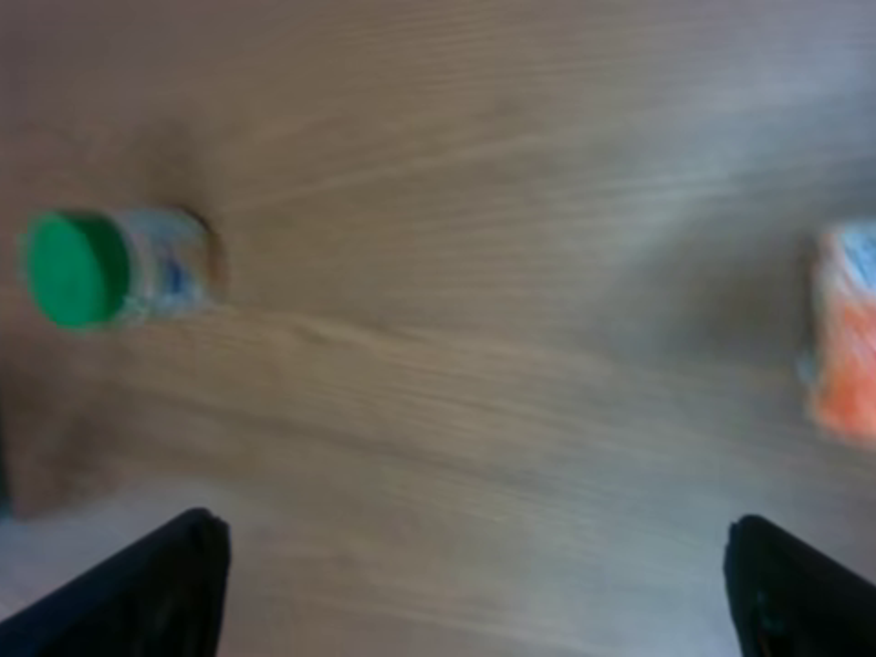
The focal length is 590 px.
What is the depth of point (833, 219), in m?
0.240
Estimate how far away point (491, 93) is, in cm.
29.1
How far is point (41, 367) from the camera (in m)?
0.510
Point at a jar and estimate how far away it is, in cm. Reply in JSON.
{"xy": [119, 265], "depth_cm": 33.0}
